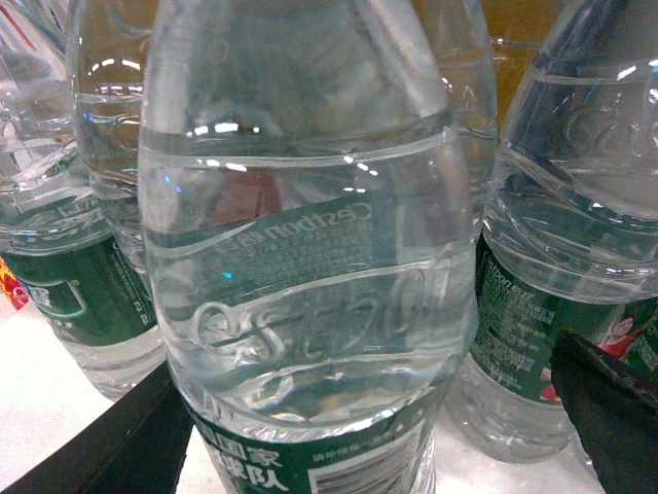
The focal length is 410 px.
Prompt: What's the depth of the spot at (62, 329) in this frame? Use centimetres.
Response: 18.0cm

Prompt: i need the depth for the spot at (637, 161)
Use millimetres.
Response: 102mm

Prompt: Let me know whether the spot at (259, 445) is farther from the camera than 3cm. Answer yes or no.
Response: yes

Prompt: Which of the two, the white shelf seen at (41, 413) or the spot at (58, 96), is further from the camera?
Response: the white shelf seen at (41, 413)

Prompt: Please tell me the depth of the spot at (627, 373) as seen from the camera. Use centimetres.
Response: 8.3cm

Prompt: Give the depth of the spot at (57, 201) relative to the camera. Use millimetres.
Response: 142mm

